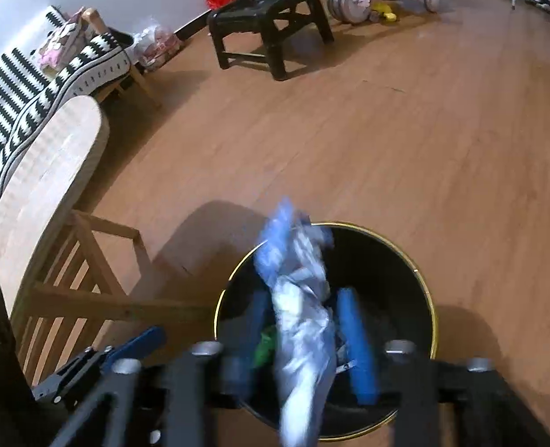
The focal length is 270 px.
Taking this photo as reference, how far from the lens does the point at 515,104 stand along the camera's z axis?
574 mm

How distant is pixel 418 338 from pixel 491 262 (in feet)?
1.149

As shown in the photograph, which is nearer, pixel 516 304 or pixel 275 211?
pixel 516 304

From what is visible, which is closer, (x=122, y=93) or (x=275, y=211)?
(x=275, y=211)

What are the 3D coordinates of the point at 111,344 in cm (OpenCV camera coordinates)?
(-48.7, 34.3, 63.2)

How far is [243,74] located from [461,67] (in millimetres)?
887

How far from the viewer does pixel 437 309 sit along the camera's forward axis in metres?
0.442

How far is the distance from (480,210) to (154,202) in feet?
3.049

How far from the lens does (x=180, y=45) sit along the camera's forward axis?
5.146 ft

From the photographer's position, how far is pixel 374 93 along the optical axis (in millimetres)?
752

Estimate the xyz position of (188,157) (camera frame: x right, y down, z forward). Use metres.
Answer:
(-0.295, -0.223, 0.875)

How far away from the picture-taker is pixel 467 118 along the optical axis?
1.995ft

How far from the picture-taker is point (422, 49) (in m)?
0.811

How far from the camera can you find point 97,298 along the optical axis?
359 millimetres

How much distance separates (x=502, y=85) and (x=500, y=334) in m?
0.855

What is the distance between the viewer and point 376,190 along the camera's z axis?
60.1cm

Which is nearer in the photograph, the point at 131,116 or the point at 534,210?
the point at 534,210

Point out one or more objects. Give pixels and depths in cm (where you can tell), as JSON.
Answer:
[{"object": "wooden table", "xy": [46, 187]}, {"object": "crumpled blue-and-white wrapper", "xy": [301, 308], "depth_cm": 11.4}]
